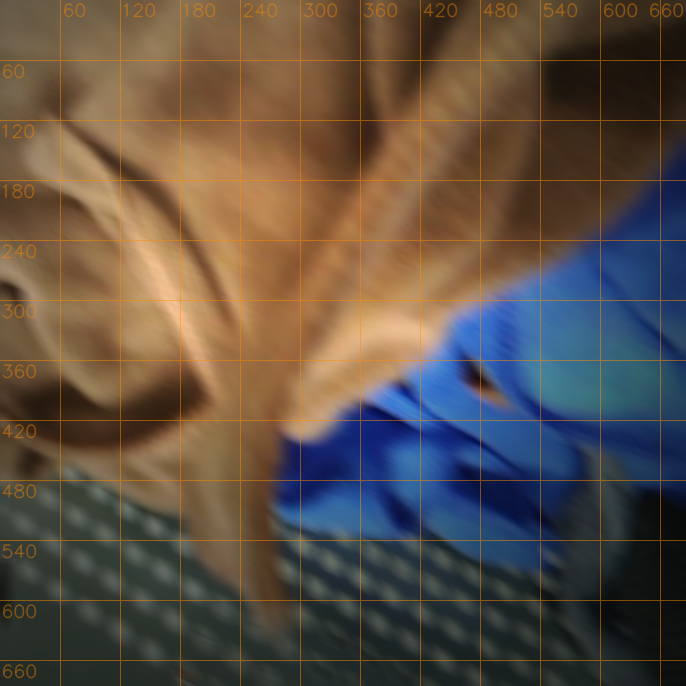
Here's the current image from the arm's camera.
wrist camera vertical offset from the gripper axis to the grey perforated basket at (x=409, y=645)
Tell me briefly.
Around 93 millimetres down, I think.
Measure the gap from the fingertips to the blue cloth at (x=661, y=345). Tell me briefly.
Around 98 millimetres to the blue cloth at (x=661, y=345).
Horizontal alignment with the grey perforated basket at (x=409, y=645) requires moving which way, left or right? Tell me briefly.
Looks like right.
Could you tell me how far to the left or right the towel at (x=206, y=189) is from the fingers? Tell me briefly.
23 millimetres to the left or so.
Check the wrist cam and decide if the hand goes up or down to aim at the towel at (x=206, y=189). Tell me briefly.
Up in the wrist-cam view.
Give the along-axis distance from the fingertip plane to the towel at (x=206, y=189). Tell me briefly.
76 millimetres from the fingertips.
